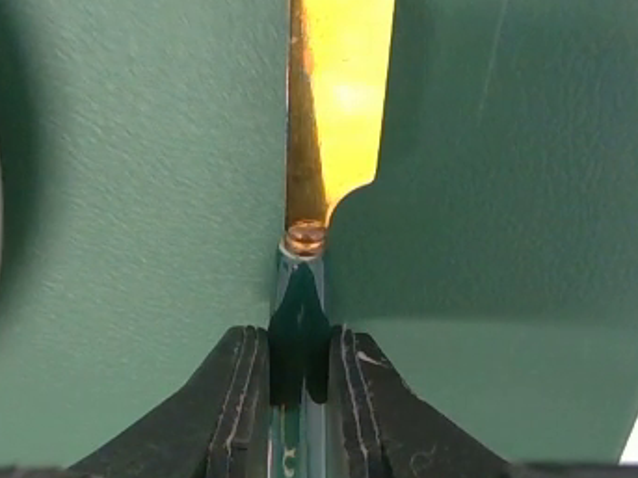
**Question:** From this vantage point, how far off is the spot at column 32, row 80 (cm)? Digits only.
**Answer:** 14.3

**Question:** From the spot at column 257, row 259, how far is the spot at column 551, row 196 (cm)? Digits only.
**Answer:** 6.2

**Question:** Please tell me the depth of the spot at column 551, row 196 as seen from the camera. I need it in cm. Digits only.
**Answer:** 14.3

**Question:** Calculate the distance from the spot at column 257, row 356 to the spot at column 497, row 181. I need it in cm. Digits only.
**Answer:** 5.9

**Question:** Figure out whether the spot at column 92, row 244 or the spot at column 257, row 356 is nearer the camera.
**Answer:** spot at column 257, row 356

